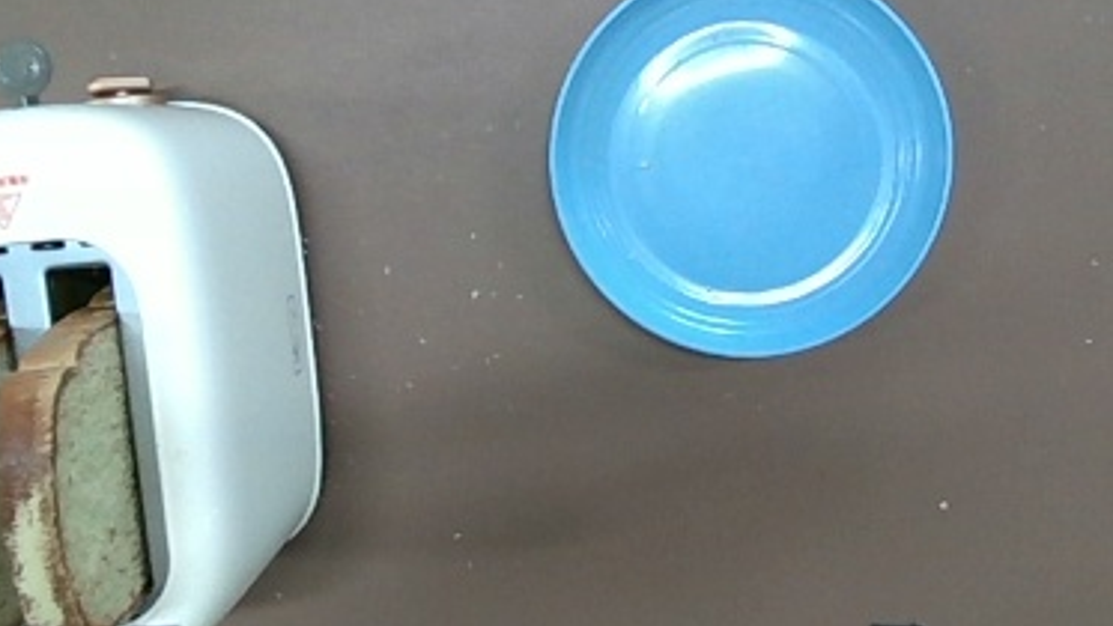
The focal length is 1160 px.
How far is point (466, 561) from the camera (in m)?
0.61
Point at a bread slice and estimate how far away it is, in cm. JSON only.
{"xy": [67, 454], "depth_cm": 37.7}
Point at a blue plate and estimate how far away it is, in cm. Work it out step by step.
Position in the image: (750, 156)
Edge pixels: (550, 156), (950, 156)
Size in the image = 950 − 550 = 400 px
Real size ≈ 19.7 cm
Depth = focal length × real size / size in the image = 1160 × 19.7 / 400 = 57.1 cm
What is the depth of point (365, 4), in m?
0.58
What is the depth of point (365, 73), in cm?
58.7
